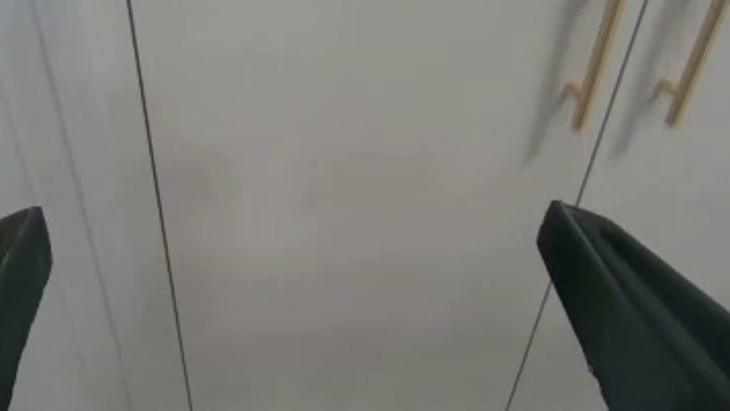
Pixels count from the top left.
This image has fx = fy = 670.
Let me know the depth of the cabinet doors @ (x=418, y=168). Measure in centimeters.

I'd say 61.5 centimeters.

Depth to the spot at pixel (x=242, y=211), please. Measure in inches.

Roughly 23.9 inches from the viewpoint.

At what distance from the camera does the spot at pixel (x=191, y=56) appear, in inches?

It's about 19.7 inches away.

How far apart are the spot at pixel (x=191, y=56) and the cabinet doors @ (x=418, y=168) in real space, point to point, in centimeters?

I'd say 22.6 centimeters.

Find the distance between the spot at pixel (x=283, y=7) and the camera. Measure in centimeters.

Maybe 49.4 centimeters.

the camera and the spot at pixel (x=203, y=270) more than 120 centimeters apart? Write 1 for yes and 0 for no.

0

